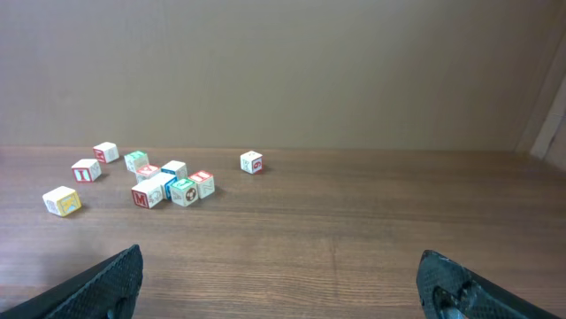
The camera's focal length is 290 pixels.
Prompt: Which way would a fan aimed from the green-sided wooden cube at pixel (x=183, y=187) at the pale wooden cube at pixel (x=62, y=200) push the air, right or left as seen by the camera?
A. left
B. right
Response: A.

Prompt: To slide the pale wooden cube at pixel (x=62, y=200) toward the centre of the photo, which side of it should I push, left or right?
A. left
B. right
Response: A.

